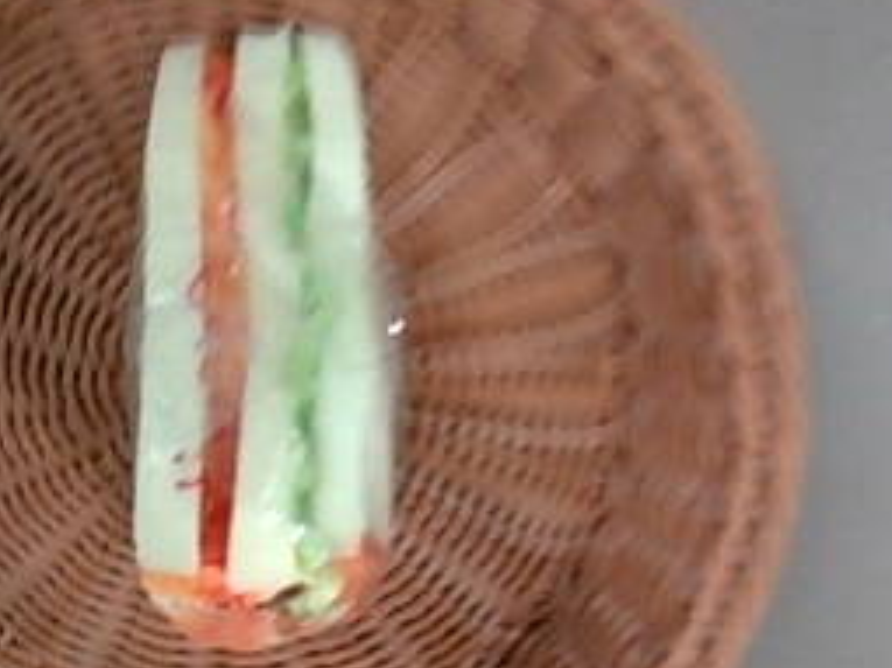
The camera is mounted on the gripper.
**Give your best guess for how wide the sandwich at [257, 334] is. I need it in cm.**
5.6

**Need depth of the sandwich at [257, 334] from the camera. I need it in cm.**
29.2

